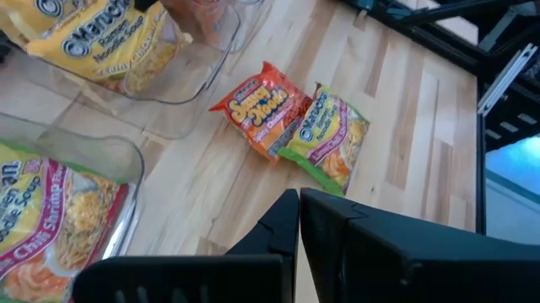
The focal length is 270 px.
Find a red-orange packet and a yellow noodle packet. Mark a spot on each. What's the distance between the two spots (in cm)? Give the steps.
Red-orange packet: pixel (265, 106), depth ≈ 37.9 cm
Yellow noodle packet: pixel (325, 143), depth ≈ 37.5 cm
Offset across the image ≈ 9.7 cm
Depth offset = 37.9 - 37.5 = 0.4 cm
Distance = sqrt(offset across the image^2 + depth offset^2) = sqrt(9.7^2 + 0.4^2) = 9.7 cm
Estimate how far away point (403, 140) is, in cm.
48.6
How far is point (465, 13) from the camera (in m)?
0.545
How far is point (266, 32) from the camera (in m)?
0.497
